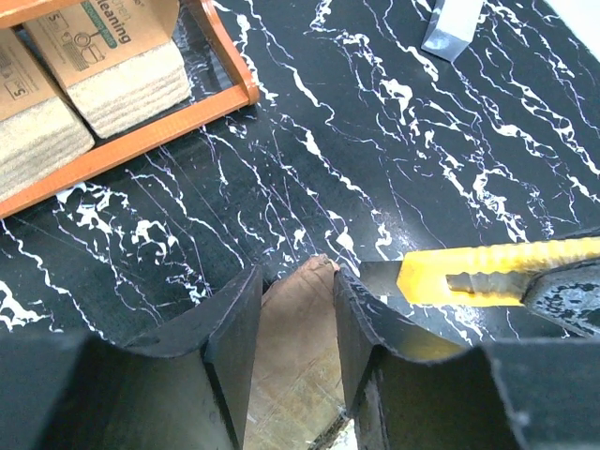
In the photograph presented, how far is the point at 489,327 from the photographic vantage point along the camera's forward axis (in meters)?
0.383

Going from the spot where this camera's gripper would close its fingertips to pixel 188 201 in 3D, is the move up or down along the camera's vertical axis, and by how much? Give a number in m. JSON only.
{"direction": "up", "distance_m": 0.047}

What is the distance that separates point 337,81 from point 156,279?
0.947ft

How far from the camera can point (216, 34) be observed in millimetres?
359

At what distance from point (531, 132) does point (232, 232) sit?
1.226ft

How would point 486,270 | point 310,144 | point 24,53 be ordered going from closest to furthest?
point 486,270 < point 24,53 < point 310,144

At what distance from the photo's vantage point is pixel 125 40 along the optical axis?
1.018 ft

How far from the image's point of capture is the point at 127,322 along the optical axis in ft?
1.097

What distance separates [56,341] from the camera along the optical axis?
34 mm

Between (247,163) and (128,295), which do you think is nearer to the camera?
(128,295)

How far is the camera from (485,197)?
411 millimetres

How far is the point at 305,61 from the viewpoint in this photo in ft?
1.353

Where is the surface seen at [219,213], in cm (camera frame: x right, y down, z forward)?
(-8.1, -1.5, 36.6)

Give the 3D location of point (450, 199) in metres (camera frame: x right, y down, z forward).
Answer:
(0.165, -0.032, 0.404)

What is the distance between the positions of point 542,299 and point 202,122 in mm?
329

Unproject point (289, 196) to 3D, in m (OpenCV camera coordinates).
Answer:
(-0.013, -0.033, 0.379)

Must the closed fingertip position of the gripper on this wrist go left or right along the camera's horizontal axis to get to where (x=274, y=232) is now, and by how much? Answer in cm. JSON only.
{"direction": "left", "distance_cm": 2.5}

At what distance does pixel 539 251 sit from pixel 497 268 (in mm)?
12

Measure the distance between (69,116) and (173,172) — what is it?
101mm

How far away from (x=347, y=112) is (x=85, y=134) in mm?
261

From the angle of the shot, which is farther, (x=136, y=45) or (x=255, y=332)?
(x=136, y=45)

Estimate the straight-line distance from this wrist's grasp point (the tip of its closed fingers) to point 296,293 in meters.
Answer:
0.008

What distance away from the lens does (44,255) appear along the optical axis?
0.335 meters

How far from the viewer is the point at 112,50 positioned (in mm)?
307

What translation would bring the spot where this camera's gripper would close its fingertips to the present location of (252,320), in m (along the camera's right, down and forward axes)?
(-0.015, 0.012, -0.024)

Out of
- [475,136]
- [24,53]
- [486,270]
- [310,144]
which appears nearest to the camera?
[486,270]
